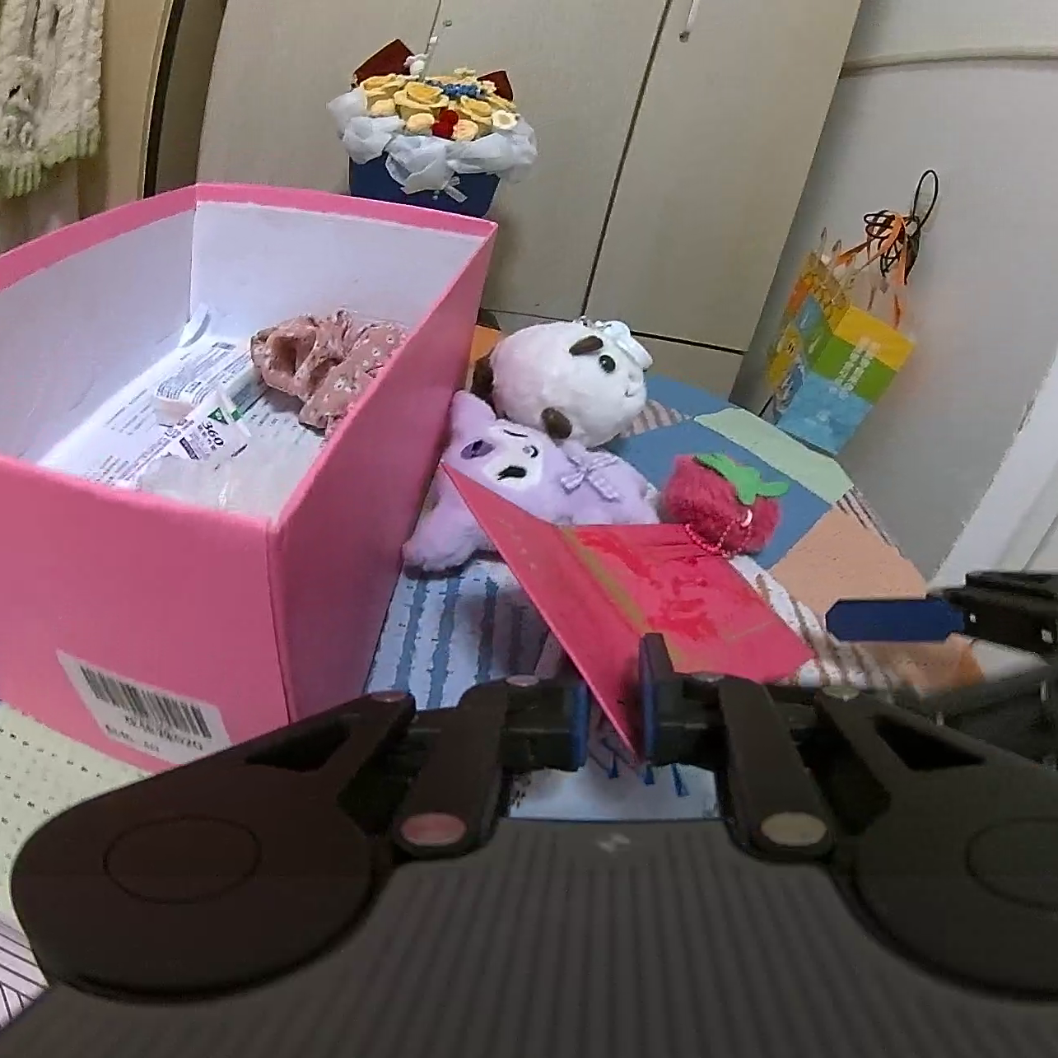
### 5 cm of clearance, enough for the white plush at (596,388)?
no

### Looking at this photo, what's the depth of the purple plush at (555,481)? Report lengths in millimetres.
262 mm

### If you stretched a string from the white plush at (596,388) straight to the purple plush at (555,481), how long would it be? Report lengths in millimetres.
66 mm

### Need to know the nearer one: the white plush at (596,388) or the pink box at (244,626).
the pink box

